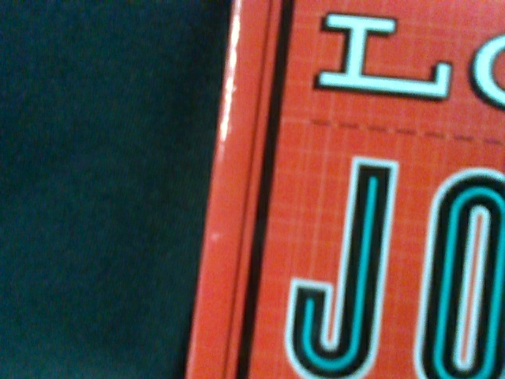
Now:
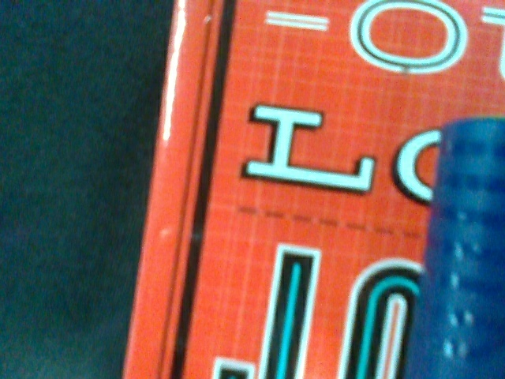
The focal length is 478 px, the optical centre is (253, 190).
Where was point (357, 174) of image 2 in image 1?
[433, 80]
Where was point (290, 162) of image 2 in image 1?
[364, 71]
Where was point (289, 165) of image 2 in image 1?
[362, 74]
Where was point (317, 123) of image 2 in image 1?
[391, 29]
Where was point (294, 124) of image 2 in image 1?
[367, 31]
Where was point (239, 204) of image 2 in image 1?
[312, 116]
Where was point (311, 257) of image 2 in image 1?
[387, 169]
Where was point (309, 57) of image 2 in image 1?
out of view
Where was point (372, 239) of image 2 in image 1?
[452, 148]
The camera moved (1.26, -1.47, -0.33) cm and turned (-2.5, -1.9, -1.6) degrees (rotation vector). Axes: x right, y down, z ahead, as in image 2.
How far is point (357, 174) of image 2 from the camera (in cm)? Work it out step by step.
Same point in image 1: (433, 80)
Lens distortion: small
Without the rotation = (433, 80) rotated by (2.5, 1.9, 1.6) degrees = (457, 62)
Disparity in y = 62 - 174 = -112 px
Pixels from centre = 62 - 190 = -128 px
Depth = (focal length · move down - pixels from centre · move ahead) / disparity = (478 · (-1.47) - (-128) · (-0.33)) / (-112) = (-702.66 - 42.24) / (-112) = -744.9 / (-112) = 6.7 cm
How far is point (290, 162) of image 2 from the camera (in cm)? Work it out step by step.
Same point in image 1: (364, 71)
Lens distortion: small
Without the rotation = (364, 71) rotated by (2.5, 1.9, 1.6) degrees = (386, 51)
Disparity in y = 51 - 162 = -111 px
Pixels from centre = 51 - 190 = -139 px
Depth = (focal length · move down - pixels from centre · move ahead) / disparity = (478 · (-1.47) - (-139) · (-0.33)) / (-111) = (-702.66 - 45.87) / (-111) = -748.53 / (-111) = 6.7 cm
